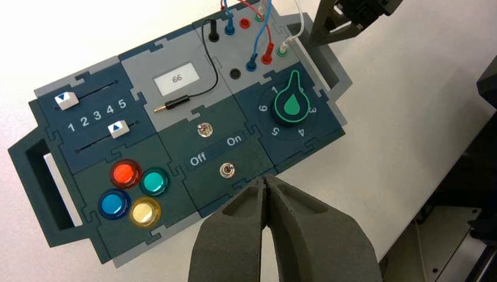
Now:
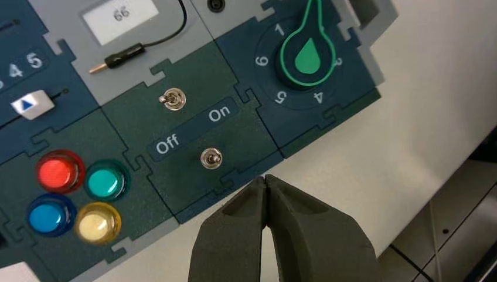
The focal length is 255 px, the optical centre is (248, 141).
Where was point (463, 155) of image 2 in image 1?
[429, 190]
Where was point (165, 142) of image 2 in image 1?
[196, 157]
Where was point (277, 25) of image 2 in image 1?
[273, 87]
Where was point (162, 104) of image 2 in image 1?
[197, 132]
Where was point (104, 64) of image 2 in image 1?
[164, 106]
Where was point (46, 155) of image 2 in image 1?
[118, 162]
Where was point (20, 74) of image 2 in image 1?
[112, 111]
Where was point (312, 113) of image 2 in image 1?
[297, 143]
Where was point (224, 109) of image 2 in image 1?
[237, 137]
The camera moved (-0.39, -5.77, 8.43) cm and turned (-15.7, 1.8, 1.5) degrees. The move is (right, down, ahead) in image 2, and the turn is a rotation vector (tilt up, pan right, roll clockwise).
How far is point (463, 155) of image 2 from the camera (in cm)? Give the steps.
Match in image 1: (429, 190)
Lens distortion: small
With the camera's turn undone = (429, 190) rotated by (15.7, -1.8, -1.5) degrees = (415, 115)
Shift in x = 415 - 463 = -48 px
Pixels from centre = 415 - 248 = 167 px
Depth = (focal length * move right - pixels from centre * move ahead) / shift = (255 * (-0.39) - 167 * 8.43) / (-48) = (-99.45 - 1407.81) / (-48) = -1507.26 / (-48) = 31.4 cm
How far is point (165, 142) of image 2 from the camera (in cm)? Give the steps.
Match in image 1: (196, 157)
Lens distortion: small
With the camera's turn undone = (196, 157) rotated by (15.7, -1.8, -1.5) degrees = (186, 88)
Shift in y = 88 - 142 = -54 px
Pixels from centre = 88 - 141 = -53 px
Depth = (focal length * move down - pixels from centre * move ahead) / shift = (255 * (-5.77) - (-53) * 8.43) / (-54) = (-1471.35 - (-446.79)) / (-54) = -1024.56 / (-54) = 19.0 cm
